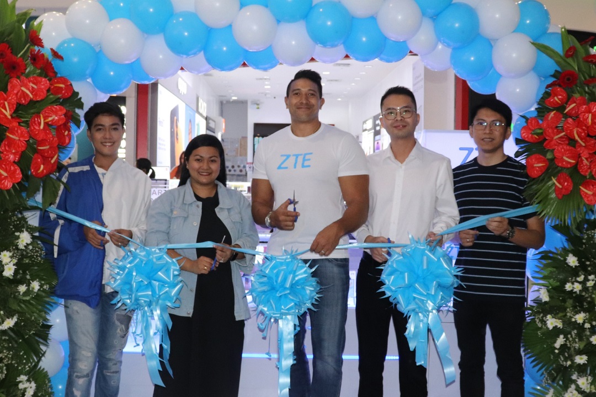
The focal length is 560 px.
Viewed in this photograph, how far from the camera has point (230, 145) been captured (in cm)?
2033

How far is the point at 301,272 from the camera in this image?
2.30m

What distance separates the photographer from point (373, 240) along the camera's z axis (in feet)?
8.13

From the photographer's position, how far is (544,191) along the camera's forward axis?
2.24 m

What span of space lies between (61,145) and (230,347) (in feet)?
3.71

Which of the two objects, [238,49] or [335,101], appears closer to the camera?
[238,49]

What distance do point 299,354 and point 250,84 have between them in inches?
639

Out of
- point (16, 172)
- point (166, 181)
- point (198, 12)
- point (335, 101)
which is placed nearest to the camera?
point (16, 172)

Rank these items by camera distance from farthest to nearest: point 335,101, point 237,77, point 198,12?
point 335,101 > point 237,77 > point 198,12

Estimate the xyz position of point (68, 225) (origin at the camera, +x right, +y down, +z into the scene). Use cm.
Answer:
(-103, 12, 254)

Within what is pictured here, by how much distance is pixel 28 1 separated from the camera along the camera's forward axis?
5.88m

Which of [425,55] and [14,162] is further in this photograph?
[425,55]

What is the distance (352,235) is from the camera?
3848 millimetres

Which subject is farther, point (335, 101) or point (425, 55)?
point (335, 101)

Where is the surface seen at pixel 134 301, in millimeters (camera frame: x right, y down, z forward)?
(-683, 431, 2355)

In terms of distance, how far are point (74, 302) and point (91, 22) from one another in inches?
55.4

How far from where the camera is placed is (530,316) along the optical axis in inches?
94.7

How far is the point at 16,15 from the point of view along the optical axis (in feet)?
7.88

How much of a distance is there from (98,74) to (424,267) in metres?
1.96

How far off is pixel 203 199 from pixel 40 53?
91 cm

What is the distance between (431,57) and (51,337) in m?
2.61

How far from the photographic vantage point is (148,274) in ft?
7.62

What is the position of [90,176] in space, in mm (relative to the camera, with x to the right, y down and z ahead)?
(-958, -101, 2602)
